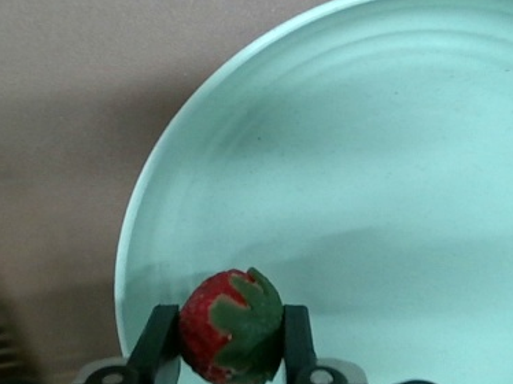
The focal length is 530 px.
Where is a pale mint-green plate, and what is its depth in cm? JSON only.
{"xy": [451, 163], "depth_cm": 17.9}
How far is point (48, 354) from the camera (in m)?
0.198
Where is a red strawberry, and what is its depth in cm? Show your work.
Pixel: (232, 316)
Opposite edges: (179, 329), (281, 329)
Apparent span = 281 − 179 = 102 px
Actual span ≈ 2.8 cm
Depth = focal length × actual span / apparent span = 530 × 2.8 / 102 = 14.5 cm
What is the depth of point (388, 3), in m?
0.152
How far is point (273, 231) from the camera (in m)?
0.183
